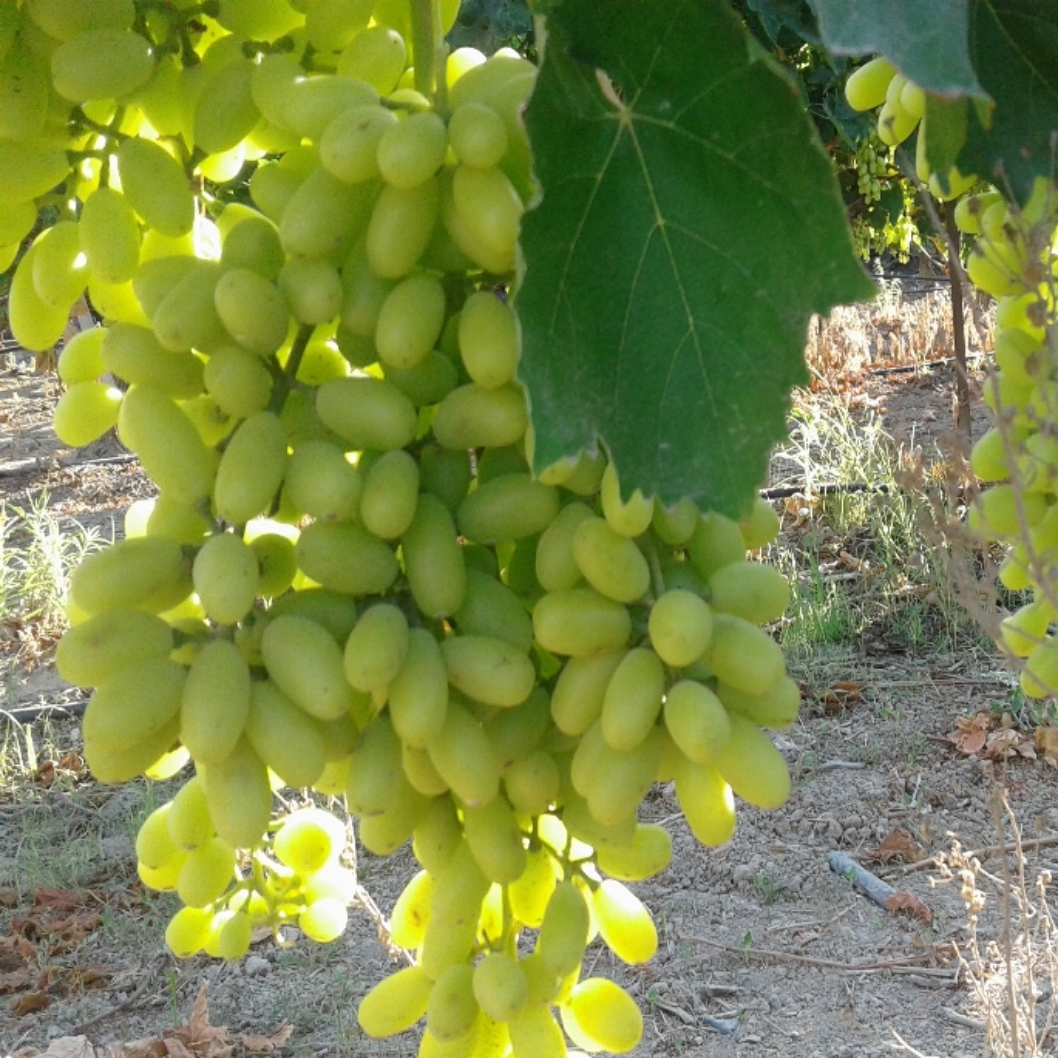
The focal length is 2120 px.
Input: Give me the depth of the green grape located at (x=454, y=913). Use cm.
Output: 43.2 cm.
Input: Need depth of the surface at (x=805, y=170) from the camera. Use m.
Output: 0.407 m.
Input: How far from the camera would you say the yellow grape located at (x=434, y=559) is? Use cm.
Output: 40.4 cm.
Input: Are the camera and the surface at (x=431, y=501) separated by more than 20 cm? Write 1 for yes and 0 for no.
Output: 1
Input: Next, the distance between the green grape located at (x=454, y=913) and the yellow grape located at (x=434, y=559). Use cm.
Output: 7.8 cm.
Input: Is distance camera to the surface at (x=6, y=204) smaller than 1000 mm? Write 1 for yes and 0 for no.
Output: 1
